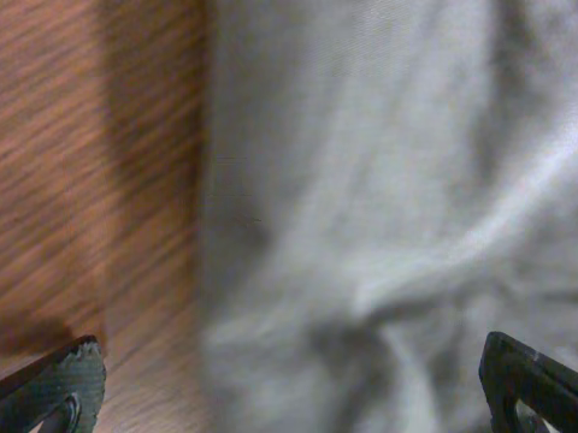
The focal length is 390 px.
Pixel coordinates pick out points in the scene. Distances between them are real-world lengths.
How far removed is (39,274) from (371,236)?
0.10 m

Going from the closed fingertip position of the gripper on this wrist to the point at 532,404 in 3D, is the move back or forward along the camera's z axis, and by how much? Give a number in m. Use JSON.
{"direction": "back", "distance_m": 0.020}

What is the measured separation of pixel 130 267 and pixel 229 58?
6.2 centimetres

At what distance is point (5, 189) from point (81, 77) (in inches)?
1.30

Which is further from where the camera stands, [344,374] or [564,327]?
[564,327]

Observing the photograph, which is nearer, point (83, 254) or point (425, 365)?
point (83, 254)

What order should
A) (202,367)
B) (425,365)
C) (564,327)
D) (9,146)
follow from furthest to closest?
(564,327) → (425,365) → (202,367) → (9,146)

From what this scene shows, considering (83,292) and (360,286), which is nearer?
(83,292)

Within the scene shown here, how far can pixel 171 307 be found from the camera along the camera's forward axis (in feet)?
0.36

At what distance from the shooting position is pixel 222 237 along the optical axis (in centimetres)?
11.1

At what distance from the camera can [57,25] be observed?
9.5 centimetres

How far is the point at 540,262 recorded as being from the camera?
15.6 cm

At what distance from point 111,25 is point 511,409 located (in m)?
0.13

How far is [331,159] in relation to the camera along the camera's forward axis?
118mm

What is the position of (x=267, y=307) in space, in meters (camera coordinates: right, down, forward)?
(-0.006, 0.028, 0.119)

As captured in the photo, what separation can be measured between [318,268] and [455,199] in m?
0.06

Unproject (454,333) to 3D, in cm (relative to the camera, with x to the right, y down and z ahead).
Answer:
(6.2, 4.4, 14.4)

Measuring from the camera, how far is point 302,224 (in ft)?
0.38

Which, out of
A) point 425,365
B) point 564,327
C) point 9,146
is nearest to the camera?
point 9,146

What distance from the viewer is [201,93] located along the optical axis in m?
0.11

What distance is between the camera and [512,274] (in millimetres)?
152

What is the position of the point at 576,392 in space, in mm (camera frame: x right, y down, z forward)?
(48, 30, 64)

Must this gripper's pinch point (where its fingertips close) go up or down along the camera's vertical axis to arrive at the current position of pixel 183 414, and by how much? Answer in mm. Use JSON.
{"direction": "down", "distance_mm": 24}

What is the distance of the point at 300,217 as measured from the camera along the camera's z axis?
11.6 cm

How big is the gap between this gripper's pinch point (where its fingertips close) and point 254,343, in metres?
0.03

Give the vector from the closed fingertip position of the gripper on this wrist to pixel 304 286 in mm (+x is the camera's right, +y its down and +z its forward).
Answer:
(4, -12, 26)

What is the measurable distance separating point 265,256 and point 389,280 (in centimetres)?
4.5
